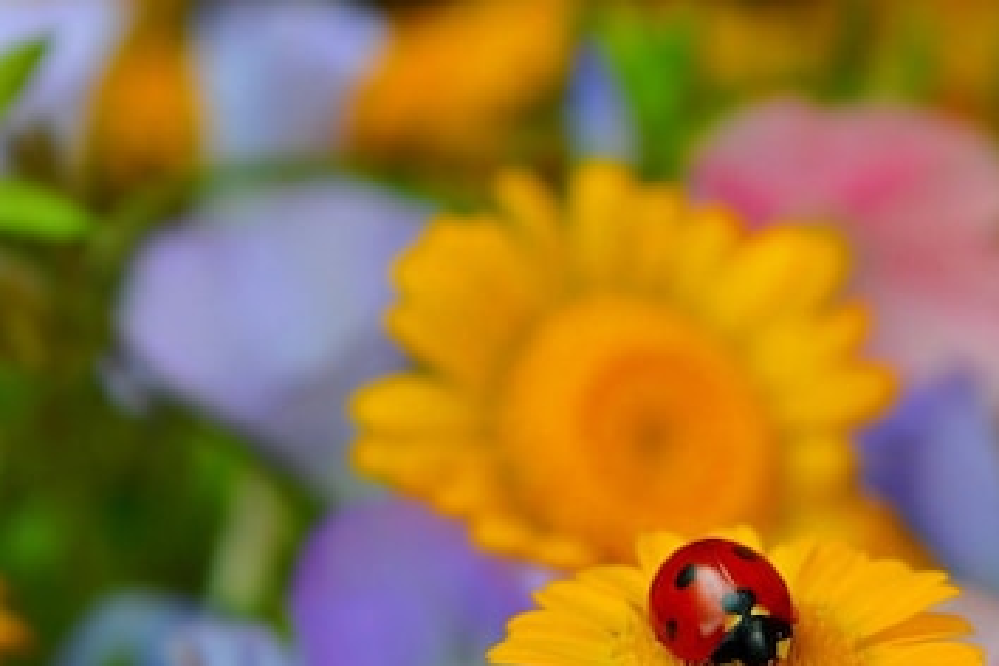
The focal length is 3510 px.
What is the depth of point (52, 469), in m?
0.247
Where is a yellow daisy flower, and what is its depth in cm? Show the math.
Location: (619, 373)
Opposite edges: (354, 402), (884, 373)
Size in pixels = √((884 − 354)² + (402 − 373)²) = 531 px
Actual size ≈ 3.2 cm
Depth = focal length × actual size ÷ size in pixels = 3510 × 3.2 ÷ 531 = 21.2 cm
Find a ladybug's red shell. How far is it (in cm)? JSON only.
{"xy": [723, 608], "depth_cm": 15.7}
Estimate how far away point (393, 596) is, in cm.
21.4
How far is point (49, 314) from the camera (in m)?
0.234
